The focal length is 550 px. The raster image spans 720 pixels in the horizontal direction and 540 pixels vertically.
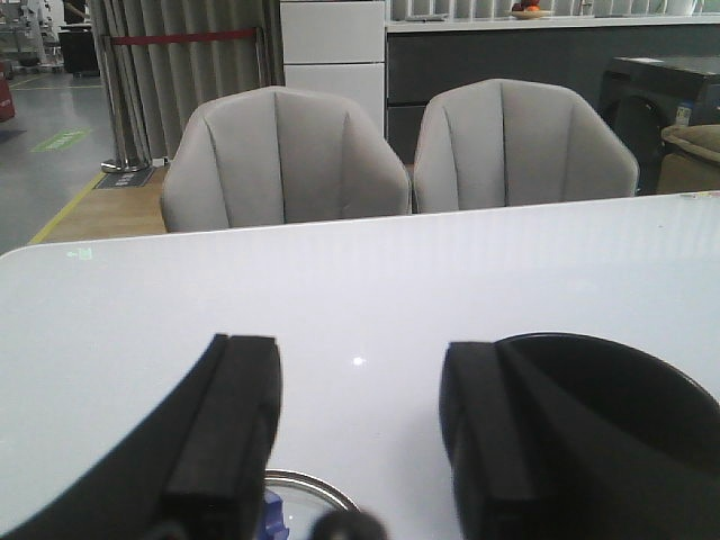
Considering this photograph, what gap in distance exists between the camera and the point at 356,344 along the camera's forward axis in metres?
0.589

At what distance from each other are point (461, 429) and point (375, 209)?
104.2cm

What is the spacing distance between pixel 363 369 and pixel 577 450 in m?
0.483

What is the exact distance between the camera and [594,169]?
1183mm

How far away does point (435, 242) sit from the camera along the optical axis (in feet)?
2.715

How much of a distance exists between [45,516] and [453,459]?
65 millimetres

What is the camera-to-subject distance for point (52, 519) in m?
0.065

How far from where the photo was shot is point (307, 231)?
877 mm

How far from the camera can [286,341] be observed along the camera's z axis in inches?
23.55

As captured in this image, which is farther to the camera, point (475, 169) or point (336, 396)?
point (475, 169)

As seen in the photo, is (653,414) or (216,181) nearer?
(653,414)

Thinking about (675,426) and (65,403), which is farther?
(65,403)

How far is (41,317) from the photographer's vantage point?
65.3 cm

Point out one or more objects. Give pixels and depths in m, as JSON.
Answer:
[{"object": "lid", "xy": [311, 486], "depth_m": 0.414}, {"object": "pot", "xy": [620, 416], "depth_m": 0.425}]

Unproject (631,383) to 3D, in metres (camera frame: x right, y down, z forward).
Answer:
(0.201, 0.102, 0.412)

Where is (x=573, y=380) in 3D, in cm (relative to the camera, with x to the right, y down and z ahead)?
(16.7, 10.7, 43.7)

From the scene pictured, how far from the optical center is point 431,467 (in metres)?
0.433

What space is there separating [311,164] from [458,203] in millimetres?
334
